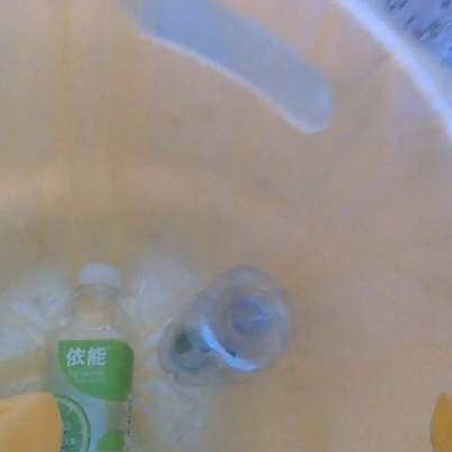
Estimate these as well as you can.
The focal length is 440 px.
- Estimate how far the bin @ column 346, row 207 sits to the left or right of the gripper tips. Tell me briefly.
- I'd say 3.9 cm right.
- need the TCP aimed at the bin @ column 346, row 207, camera frame up or down? Tell me briefly.
- Head up to aim at the bin @ column 346, row 207.
- How far is it, along the gripper's heading, from the fingertips to the bin @ column 346, row 207? Tell me briefly.
- I'd say 9.2 cm.
